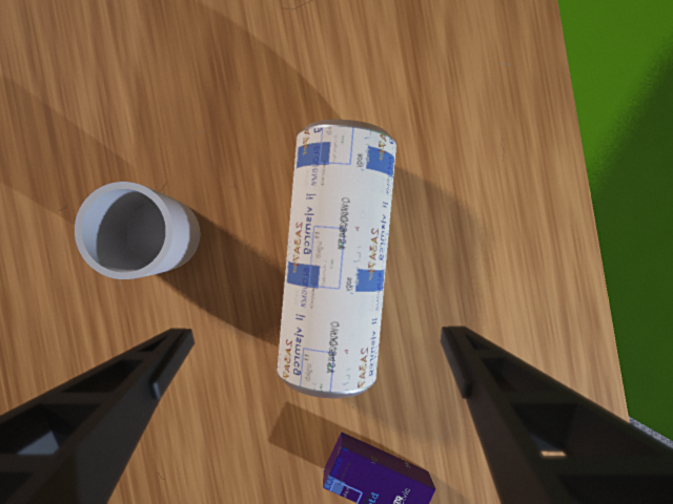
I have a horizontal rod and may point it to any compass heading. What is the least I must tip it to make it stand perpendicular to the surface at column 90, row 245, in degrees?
2
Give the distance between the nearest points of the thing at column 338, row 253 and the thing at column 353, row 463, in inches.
1.6
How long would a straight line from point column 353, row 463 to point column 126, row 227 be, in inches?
7.5
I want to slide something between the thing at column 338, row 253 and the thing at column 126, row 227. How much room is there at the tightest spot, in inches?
2.2
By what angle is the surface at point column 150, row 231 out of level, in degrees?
0
